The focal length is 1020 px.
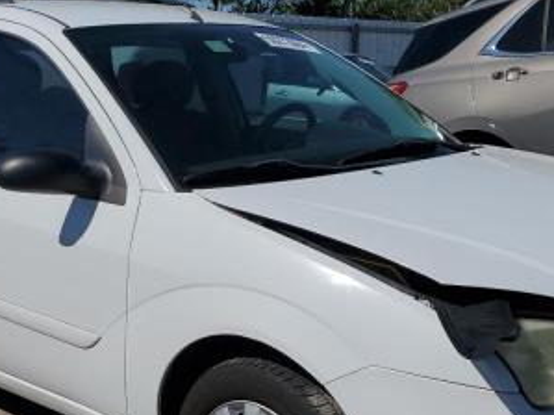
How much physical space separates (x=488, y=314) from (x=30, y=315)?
5.28 feet

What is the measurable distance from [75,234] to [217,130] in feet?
1.92

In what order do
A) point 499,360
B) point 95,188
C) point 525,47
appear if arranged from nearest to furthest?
point 499,360 < point 95,188 < point 525,47

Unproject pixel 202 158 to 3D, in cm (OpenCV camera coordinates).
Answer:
(-23, -15, 317)

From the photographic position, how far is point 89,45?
136 inches

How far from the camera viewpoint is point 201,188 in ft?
9.92

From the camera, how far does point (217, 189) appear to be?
9.85 ft

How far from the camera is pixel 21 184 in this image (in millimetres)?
3033

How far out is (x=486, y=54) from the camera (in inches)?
260

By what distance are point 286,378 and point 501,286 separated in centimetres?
60

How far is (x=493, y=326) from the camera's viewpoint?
93.4 inches

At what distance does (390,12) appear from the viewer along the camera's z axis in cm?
2990

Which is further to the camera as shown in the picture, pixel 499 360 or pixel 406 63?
pixel 406 63

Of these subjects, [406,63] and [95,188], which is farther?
[406,63]

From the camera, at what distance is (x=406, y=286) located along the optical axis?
8.17 ft

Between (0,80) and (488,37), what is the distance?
384cm

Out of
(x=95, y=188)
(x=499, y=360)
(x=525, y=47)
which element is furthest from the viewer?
(x=525, y=47)

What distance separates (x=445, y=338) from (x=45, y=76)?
1796 millimetres

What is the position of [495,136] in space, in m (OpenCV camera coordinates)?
(1.36, -0.44, 6.42)

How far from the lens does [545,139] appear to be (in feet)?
20.5

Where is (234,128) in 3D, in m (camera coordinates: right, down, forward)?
(-0.14, -0.26, 3.41)

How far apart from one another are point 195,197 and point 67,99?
2.35 ft
